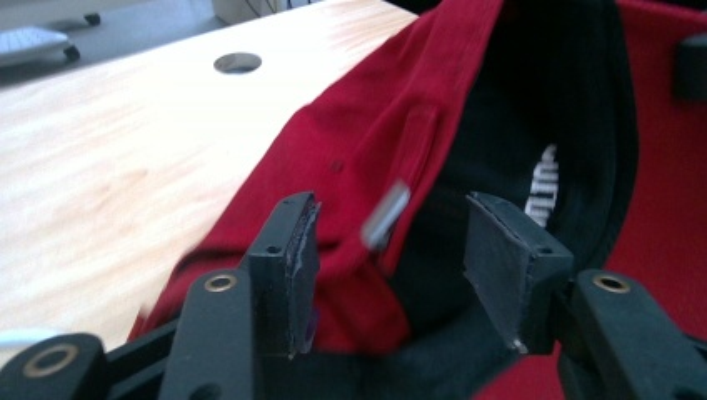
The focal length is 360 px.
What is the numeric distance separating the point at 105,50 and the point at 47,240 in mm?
1676

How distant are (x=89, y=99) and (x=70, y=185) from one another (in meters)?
0.116

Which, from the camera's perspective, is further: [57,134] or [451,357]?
[57,134]

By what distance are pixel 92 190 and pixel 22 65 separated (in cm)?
167.9

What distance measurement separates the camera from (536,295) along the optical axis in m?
0.073

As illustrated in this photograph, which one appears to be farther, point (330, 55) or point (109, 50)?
point (109, 50)

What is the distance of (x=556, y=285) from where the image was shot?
0.071m

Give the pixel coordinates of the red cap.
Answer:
(349, 167)

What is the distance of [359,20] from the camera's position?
462 mm

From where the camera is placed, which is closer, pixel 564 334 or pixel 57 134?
pixel 564 334

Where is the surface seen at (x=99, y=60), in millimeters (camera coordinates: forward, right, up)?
(1456, -1034, 567)

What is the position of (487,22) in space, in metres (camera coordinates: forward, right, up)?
(0.139, 0.052, 0.069)

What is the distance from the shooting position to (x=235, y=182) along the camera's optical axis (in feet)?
0.860

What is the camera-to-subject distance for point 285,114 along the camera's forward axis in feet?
1.049

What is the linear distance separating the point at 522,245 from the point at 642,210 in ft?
0.395

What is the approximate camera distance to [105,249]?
0.724 ft

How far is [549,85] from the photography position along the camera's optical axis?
0.149 m

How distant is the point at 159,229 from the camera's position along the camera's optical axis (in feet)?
0.762
